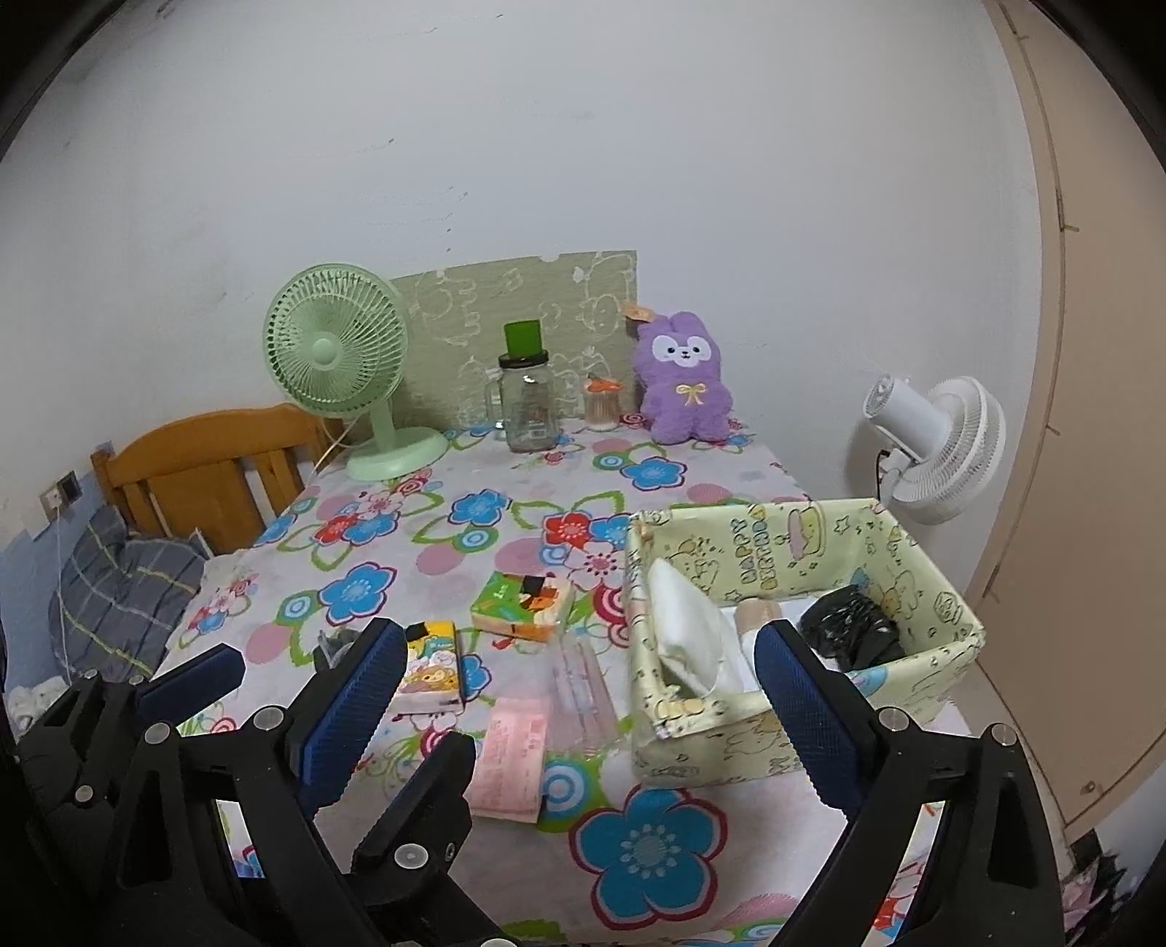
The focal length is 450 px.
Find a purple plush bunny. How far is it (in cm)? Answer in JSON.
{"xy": [686, 379], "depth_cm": 63.1}
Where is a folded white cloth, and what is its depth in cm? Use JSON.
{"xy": [686, 631], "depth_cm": 22.6}
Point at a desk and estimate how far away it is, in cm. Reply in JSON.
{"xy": [503, 867], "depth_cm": 18.3}
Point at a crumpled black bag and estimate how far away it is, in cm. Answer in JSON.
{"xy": [853, 634], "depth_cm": 25.3}
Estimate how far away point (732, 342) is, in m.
0.725
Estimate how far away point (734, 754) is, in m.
0.189
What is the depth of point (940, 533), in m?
0.945
